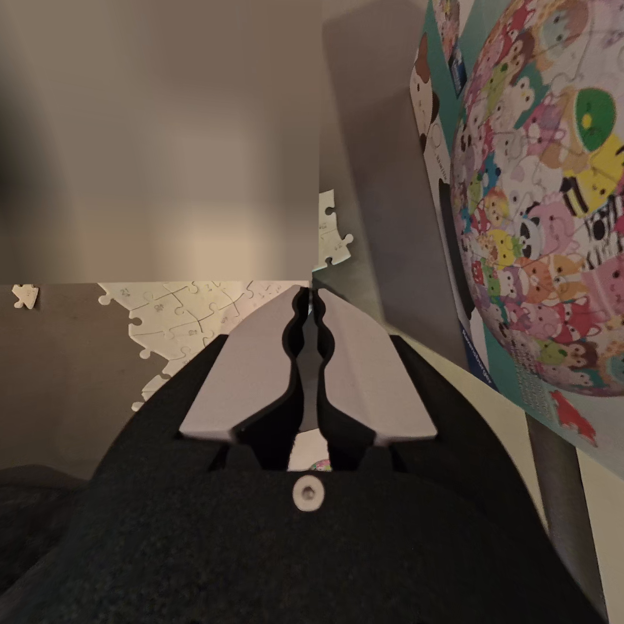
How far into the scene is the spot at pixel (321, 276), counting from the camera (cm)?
18.6

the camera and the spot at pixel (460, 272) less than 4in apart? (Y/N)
N

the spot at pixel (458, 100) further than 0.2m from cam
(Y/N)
N

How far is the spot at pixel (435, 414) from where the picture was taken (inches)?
2.7

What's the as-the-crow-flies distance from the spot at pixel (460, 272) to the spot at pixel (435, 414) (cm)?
11.1

